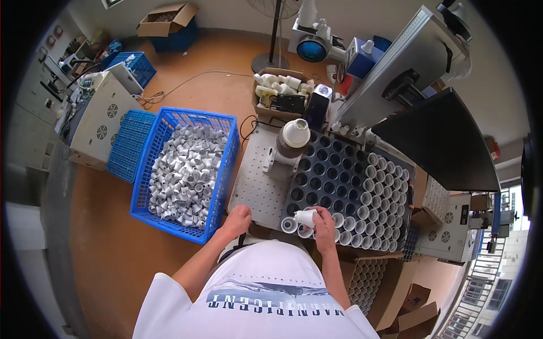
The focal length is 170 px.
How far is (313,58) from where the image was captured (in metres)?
0.399

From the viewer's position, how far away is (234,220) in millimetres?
442

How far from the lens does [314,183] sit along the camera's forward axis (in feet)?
2.016

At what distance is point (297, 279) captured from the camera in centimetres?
28.5

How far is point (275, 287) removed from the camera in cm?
25.6

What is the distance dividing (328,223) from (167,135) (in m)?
1.400

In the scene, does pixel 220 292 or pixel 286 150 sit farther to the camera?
pixel 286 150

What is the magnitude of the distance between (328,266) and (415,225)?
1.723 meters

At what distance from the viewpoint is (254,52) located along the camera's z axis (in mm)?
1613

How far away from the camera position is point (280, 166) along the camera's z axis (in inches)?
25.27

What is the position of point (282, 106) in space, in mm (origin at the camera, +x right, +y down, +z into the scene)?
(42, -257, 594)

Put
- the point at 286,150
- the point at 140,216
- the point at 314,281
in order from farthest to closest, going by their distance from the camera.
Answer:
the point at 140,216 > the point at 286,150 > the point at 314,281

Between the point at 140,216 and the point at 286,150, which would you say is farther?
the point at 140,216

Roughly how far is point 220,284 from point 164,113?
4.160ft

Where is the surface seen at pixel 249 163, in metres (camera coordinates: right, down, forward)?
(-0.080, -0.050, 0.636)

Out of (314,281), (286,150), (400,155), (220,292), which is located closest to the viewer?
(220,292)

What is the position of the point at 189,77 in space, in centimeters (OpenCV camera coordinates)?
(-94.9, -116.7, 163.1)

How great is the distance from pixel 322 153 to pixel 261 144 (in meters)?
0.232

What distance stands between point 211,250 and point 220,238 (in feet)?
0.127

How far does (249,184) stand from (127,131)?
1259mm

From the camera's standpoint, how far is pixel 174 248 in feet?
3.369

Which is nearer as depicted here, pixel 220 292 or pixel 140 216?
pixel 220 292

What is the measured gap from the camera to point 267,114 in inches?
25.98
